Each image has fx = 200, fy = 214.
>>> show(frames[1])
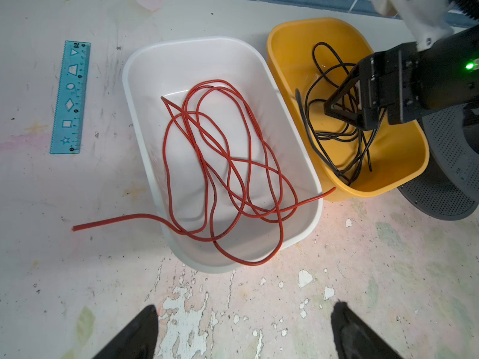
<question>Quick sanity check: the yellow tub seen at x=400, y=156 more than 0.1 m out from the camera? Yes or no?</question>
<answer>yes</answer>
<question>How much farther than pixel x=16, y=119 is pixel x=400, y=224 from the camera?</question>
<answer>0.041 m</answer>
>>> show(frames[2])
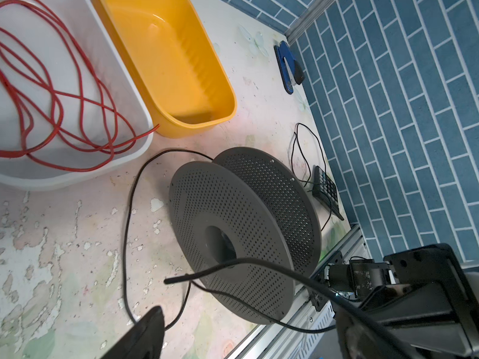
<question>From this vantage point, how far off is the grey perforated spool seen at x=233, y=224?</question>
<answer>0.211 m</answer>
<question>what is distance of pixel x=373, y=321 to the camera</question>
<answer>0.066 m</answer>
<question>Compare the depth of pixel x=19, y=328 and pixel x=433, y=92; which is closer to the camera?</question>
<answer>pixel x=19, y=328</answer>
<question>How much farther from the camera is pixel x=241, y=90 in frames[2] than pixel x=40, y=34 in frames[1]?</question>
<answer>0.230 m</answer>
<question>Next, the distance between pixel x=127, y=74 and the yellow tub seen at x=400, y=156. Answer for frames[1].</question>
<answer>0.356 m</answer>
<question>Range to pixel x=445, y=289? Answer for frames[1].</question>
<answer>0.271 m</answer>
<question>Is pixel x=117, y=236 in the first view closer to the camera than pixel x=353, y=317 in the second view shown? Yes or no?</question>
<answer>no</answer>
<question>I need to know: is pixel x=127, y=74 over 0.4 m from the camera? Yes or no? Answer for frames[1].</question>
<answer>no</answer>
